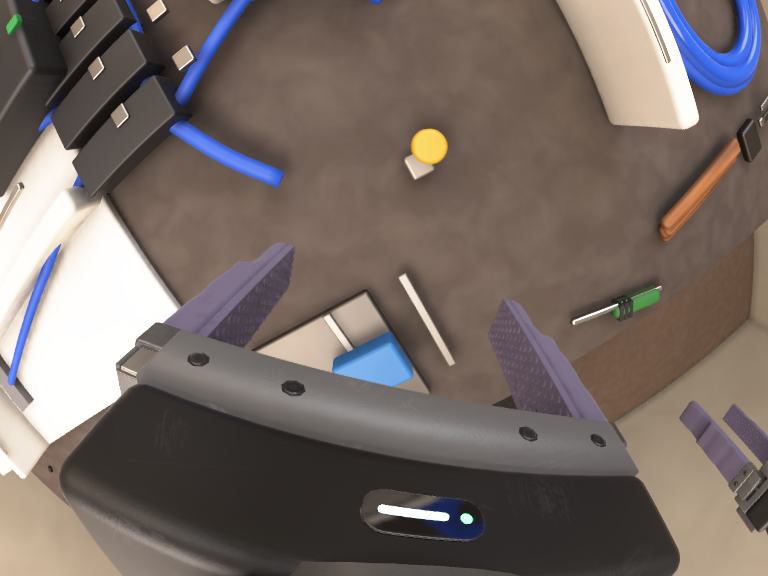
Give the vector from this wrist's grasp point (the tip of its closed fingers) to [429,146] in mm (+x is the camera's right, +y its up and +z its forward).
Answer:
(33, 125, 108)

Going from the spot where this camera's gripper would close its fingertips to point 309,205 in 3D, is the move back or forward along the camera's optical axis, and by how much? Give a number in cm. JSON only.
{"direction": "forward", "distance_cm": 15.7}

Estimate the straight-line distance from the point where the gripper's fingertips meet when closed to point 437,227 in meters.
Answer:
0.190

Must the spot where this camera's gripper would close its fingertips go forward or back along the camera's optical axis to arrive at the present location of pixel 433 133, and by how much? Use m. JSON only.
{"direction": "forward", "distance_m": 0.104}

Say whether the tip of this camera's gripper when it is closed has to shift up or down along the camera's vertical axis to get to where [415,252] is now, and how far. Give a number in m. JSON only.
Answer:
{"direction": "up", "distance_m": 0.039}

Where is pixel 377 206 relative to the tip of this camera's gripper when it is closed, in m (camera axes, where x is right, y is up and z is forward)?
(-0.013, 0.082, 0.161)

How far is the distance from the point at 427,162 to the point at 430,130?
29mm

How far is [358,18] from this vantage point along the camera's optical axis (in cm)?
27.1

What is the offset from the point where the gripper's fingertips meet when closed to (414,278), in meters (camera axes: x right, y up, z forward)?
(0.026, 0.013, 0.194)

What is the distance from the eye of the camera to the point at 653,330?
52.00 inches

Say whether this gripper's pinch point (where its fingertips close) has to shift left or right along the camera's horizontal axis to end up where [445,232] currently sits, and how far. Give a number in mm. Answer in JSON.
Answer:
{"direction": "right", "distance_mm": 57}

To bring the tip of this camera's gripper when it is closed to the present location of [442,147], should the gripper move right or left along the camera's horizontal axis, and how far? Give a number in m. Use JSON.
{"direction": "right", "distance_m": 0.045}

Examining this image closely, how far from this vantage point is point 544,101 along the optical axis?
30.9 centimetres

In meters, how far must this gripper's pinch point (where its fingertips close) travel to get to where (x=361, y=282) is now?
0.195

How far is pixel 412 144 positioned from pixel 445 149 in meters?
0.029

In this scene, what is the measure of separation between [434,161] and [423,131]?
2.8 cm

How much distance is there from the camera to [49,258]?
0.301 metres

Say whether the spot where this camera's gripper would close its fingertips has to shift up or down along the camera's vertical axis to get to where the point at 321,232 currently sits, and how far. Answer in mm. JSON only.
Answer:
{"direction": "up", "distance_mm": 58}

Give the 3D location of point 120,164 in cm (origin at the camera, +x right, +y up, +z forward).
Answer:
(-24.3, 11.4, 25.6)

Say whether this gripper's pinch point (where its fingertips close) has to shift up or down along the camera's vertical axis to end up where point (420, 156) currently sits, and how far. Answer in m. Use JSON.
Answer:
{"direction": "up", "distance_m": 0.117}
